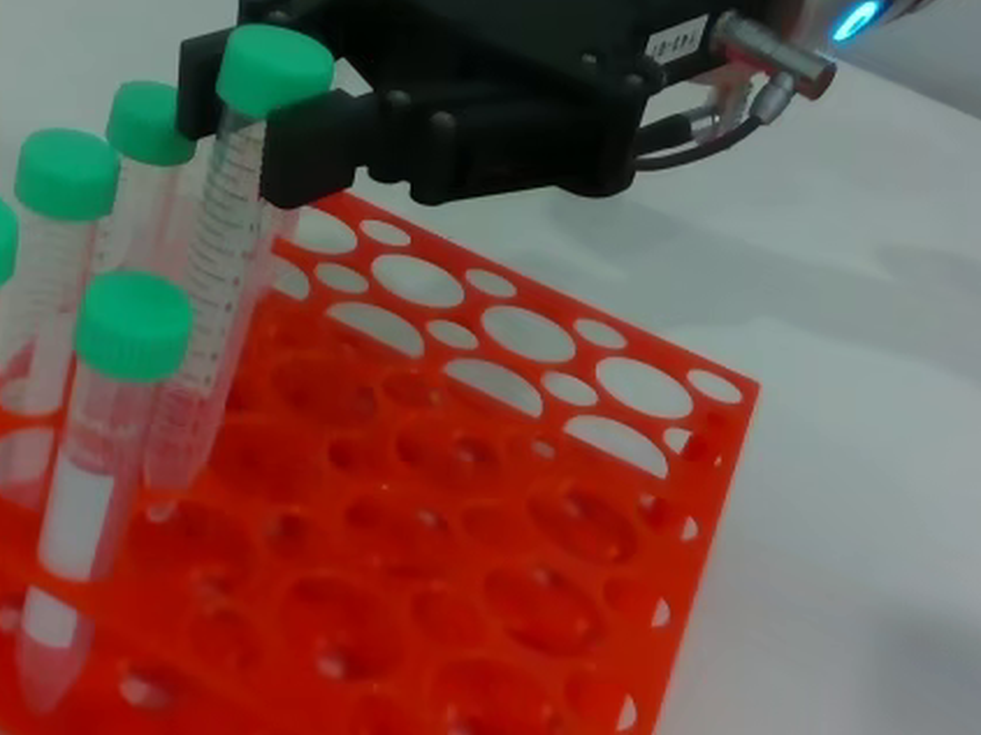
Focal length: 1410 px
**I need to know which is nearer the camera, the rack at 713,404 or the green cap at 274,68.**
It looks like the green cap is nearer.

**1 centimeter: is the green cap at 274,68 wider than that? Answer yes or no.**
Yes

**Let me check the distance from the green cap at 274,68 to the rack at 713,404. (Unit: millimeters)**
It comes to 192 millimeters.

